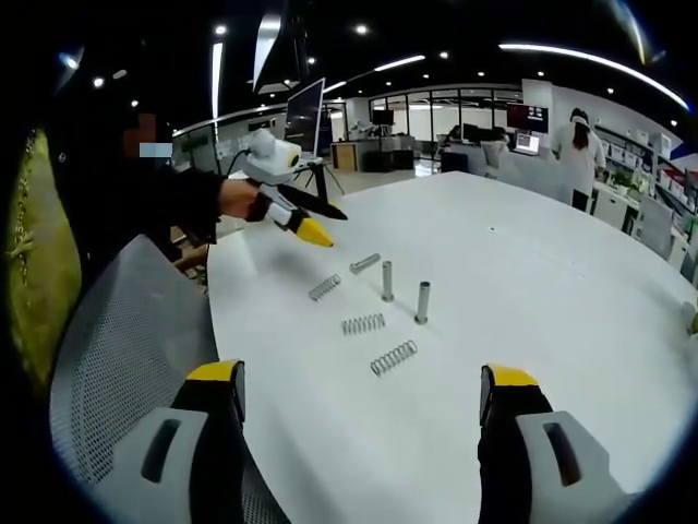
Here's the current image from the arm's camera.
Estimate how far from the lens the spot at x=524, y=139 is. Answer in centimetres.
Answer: 223.1 cm or so.
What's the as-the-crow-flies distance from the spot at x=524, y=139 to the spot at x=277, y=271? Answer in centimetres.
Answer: Just about 353.3 cm.
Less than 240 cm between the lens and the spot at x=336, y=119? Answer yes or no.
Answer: no
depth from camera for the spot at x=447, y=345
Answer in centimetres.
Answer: 24.2 cm from the camera.
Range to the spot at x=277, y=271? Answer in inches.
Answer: Close to 16.0 in.
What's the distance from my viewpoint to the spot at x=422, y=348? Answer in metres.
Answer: I'd say 0.244 m.
